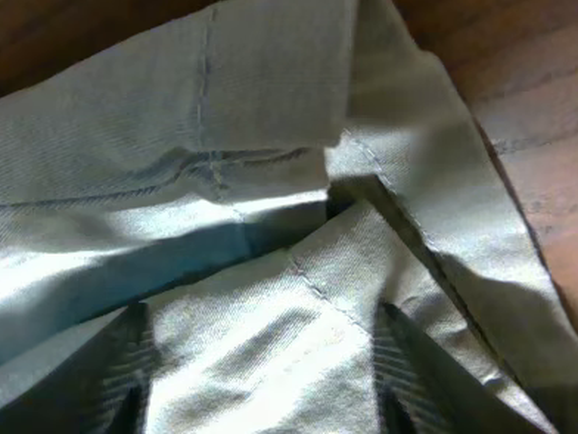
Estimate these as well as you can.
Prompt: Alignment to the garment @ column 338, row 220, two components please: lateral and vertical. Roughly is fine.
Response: Right: 14 millimeters; up: 25 millimeters

